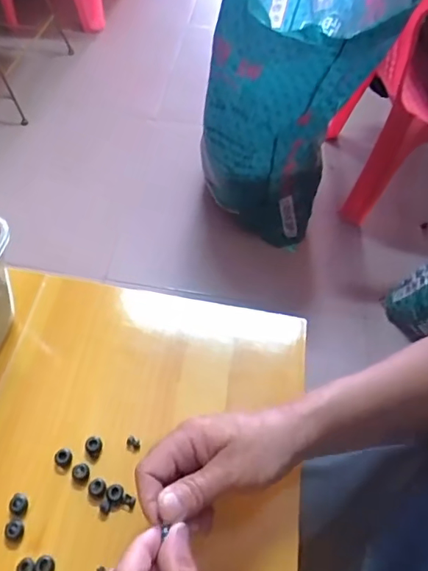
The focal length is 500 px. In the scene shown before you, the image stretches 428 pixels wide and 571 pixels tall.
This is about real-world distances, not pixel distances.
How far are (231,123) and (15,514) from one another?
2.625 ft

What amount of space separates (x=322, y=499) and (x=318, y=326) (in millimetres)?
550

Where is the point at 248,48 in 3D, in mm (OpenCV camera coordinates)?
(58, -390, 794)

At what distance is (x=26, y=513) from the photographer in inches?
17.59

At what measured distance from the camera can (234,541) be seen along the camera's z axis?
1.668 feet

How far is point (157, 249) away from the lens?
1.84m

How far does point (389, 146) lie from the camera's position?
113.3cm

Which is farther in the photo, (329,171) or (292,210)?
(329,171)

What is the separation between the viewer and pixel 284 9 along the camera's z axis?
96.7 cm

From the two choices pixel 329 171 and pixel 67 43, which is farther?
pixel 67 43

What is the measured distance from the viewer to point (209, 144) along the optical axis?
1.02 m

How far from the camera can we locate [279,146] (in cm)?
105.7

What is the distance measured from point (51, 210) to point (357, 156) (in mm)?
1026

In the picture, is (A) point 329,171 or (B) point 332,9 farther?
(A) point 329,171

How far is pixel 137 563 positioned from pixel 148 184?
1424 millimetres

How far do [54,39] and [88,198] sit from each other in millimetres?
567

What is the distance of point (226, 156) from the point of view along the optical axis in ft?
3.41

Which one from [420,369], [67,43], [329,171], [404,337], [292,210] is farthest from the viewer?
[67,43]

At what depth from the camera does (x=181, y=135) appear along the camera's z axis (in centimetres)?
148.1

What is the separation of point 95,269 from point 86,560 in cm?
151.0

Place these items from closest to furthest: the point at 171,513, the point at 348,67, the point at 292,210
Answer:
the point at 171,513
the point at 348,67
the point at 292,210

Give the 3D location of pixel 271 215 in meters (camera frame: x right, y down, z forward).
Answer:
(0.137, -0.170, 1.207)

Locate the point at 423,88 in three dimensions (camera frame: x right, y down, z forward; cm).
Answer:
(43.2, -40.8, 103.4)
